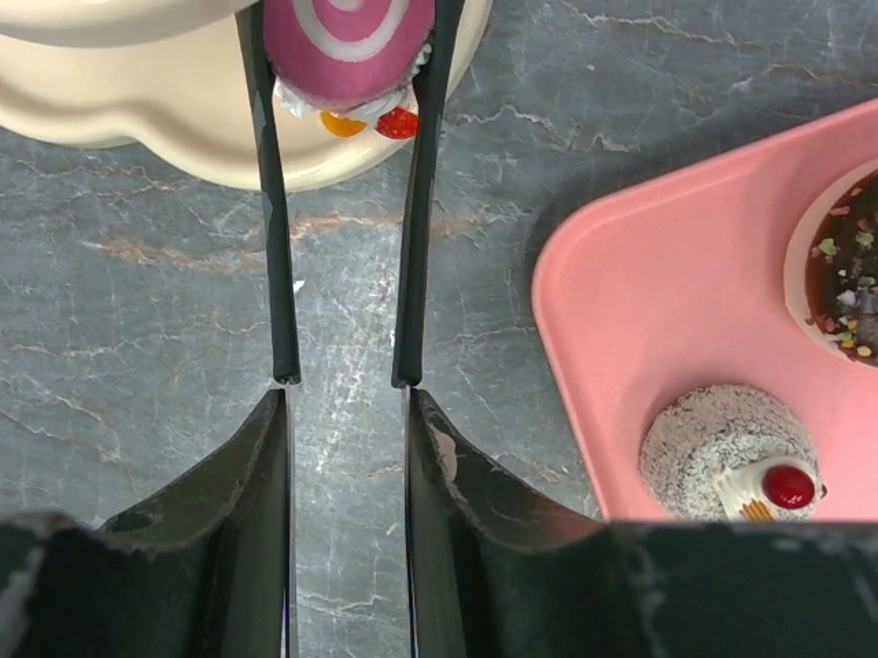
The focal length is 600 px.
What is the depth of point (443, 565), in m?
0.07
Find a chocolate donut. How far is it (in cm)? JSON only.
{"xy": [863, 270], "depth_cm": 17.2}
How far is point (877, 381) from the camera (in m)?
0.20
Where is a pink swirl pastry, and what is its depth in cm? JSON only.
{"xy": [342, 44], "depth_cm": 12.5}
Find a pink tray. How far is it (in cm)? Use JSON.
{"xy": [661, 315], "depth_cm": 21.4}
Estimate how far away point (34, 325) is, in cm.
28.3
